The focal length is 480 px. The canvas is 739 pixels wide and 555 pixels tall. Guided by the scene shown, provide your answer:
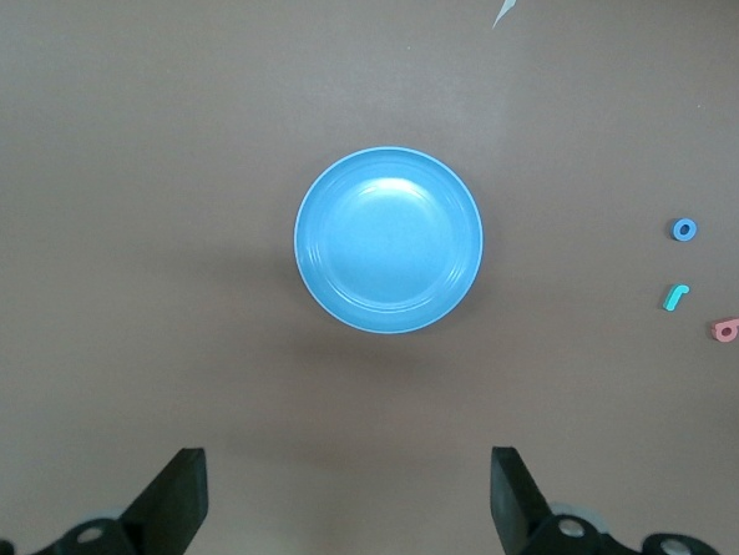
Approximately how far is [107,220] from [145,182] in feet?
0.197

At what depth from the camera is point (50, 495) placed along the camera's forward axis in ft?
1.977

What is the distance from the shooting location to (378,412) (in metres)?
0.571

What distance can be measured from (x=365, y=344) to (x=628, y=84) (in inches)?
15.55

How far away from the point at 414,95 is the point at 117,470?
1.842ft

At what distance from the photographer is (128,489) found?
1.965 ft

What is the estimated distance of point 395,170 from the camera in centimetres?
50.5

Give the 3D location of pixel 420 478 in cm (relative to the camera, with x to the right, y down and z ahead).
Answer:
(6.3, 24.5, 58.9)

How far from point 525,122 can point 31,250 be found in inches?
21.86

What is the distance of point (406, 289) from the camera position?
0.532m

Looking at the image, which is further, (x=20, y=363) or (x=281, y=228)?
(x=20, y=363)

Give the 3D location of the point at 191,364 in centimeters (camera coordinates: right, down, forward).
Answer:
(-20.6, 10.1, 56.4)

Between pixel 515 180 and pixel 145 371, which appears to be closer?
pixel 515 180

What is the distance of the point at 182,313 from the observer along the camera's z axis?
551 millimetres

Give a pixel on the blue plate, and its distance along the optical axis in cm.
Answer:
(386, 240), 52.2 cm

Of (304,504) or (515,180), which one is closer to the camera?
(515,180)

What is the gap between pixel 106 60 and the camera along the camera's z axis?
19.56 inches

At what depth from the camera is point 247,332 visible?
554 mm
